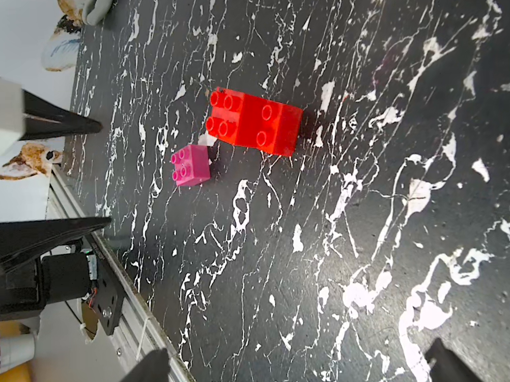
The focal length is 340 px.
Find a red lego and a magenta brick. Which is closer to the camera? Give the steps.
Red lego: pixel (251, 121), depth: about 22.3 cm
Magenta brick: pixel (190, 162), depth: about 32.4 cm
Comparison: 22.3 < 32.4
Answer: red lego
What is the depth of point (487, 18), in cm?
17.7
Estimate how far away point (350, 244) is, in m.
0.23
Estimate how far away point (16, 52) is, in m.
0.61
